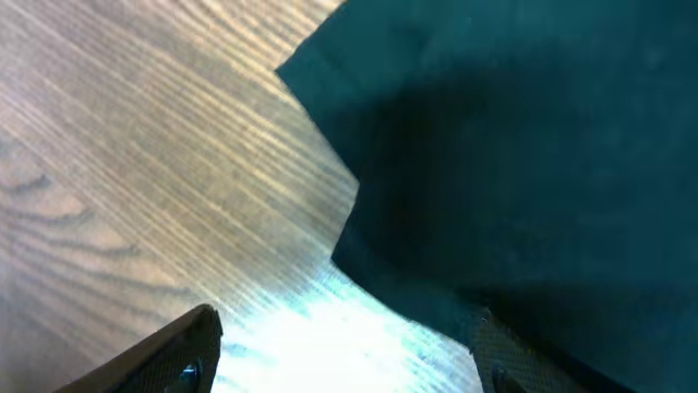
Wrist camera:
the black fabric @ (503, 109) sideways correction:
right: 5 cm
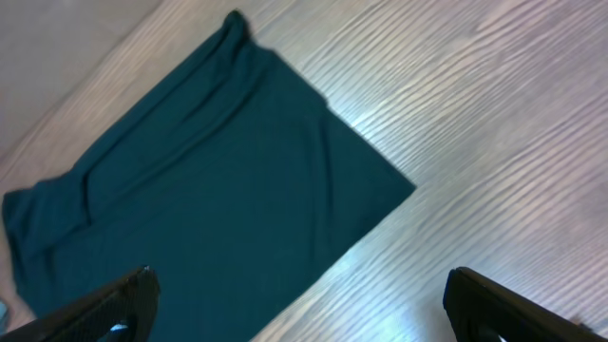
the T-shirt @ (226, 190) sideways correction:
left: 12 cm
